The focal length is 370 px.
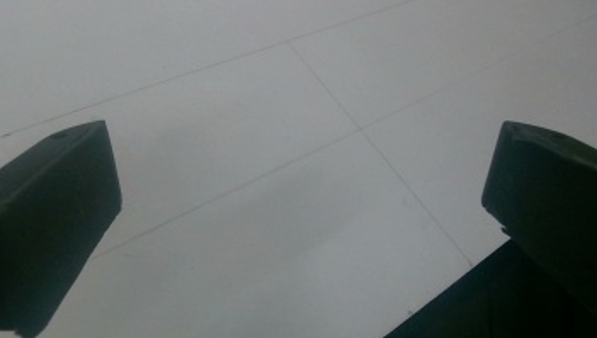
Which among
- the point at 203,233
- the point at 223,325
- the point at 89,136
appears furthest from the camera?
the point at 203,233

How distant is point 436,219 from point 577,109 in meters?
0.176

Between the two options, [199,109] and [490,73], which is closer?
[199,109]

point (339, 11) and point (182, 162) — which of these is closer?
point (182, 162)

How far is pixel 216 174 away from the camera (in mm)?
215

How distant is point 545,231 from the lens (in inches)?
2.93

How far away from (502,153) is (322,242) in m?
0.136

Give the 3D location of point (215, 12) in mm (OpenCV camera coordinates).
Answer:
(-65, -122, 284)

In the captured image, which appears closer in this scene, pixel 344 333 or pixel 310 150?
pixel 344 333

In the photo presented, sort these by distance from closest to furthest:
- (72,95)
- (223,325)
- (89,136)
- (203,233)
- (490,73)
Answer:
1. (89,136)
2. (223,325)
3. (203,233)
4. (72,95)
5. (490,73)

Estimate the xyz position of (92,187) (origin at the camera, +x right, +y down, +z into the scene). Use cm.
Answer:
(-4.3, 0.4, 7.4)

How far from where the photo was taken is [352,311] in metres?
0.191

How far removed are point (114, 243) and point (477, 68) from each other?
294mm

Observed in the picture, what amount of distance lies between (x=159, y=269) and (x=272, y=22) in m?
0.205

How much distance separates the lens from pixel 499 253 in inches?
8.95

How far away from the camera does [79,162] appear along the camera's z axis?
7.0 centimetres

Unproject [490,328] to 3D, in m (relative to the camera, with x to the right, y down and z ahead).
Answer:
(0.104, 0.087, 0.205)

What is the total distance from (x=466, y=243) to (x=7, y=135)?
276 mm

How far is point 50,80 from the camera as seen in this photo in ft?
0.742

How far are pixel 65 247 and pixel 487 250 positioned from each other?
225 mm

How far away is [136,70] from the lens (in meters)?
0.243

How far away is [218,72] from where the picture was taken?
0.255 meters

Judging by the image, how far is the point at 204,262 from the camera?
18.9 cm
